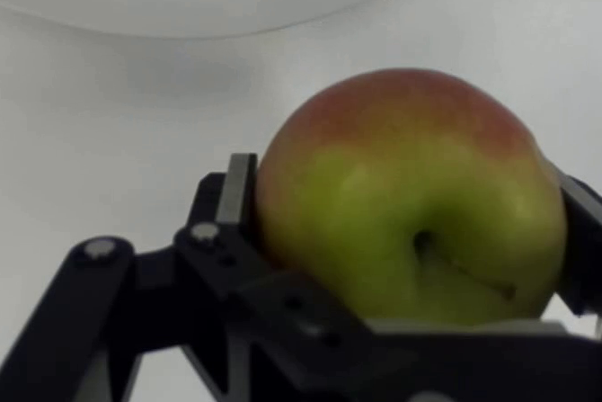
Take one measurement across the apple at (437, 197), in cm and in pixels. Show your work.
Actual size ≈ 6.1 cm
Endpoints: (257, 197), (562, 197)
Apparent size = 562 - 257 = 305 px
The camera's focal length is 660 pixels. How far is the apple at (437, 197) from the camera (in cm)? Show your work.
Depth = focal length * actual size / apparent size = 660 * 6.1 / 305 = 13.2 cm
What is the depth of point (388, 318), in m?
0.124
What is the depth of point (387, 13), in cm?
22.0
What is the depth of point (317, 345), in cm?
8.9
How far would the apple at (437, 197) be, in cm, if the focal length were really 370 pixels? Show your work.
Depth = focal length * actual size / apparent size = 370 * 6.1 / 305 = 7.4 cm
